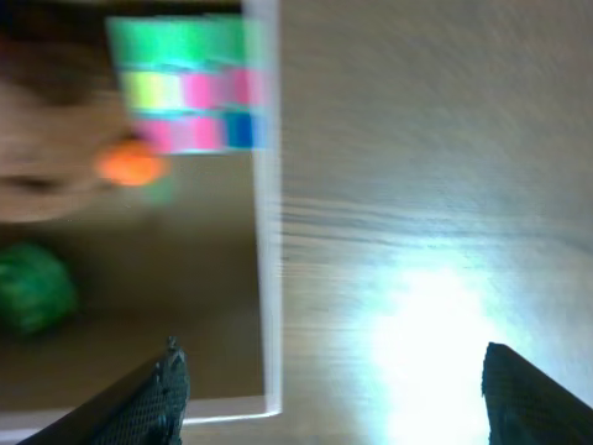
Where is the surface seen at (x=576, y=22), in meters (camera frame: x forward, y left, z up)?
(0.230, -0.171, 0.122)

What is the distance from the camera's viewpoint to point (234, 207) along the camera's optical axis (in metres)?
0.26

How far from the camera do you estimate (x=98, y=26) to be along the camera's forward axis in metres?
0.22

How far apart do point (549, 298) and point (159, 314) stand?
295mm

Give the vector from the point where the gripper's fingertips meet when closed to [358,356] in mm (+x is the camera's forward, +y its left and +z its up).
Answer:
(219, -43, -71)

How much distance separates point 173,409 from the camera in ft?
0.30

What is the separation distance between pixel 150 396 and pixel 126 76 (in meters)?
0.14

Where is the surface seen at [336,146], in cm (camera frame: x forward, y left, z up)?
(25.2, -2.6, 4.8)

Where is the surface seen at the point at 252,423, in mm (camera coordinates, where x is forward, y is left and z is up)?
(333, 35, -166)

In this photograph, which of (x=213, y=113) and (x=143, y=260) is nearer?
(x=213, y=113)

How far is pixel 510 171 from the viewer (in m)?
0.26

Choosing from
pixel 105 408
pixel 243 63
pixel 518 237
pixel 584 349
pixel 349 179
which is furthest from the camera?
pixel 584 349

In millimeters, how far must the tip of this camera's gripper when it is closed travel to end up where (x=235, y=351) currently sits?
155

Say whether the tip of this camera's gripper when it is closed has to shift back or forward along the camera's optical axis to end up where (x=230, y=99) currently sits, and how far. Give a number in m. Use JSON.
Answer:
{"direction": "forward", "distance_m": 0.086}

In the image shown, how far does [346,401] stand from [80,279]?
222 mm

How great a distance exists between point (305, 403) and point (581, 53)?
32.0 cm

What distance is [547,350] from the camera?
1.069 feet

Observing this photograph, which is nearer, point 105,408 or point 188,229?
point 105,408

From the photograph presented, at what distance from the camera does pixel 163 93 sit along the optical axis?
0.583ft

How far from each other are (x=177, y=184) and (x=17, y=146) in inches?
3.51

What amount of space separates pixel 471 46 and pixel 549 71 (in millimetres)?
56

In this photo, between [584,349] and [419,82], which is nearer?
[419,82]

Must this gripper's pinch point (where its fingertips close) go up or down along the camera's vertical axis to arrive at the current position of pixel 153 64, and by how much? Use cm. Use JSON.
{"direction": "up", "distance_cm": 10.1}

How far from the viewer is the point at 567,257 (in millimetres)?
293

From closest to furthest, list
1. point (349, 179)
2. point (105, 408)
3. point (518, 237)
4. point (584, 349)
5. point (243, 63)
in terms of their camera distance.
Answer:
point (105, 408) < point (243, 63) < point (349, 179) < point (518, 237) < point (584, 349)

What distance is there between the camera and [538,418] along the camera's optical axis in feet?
0.22

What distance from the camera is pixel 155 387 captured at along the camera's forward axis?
8.1 centimetres
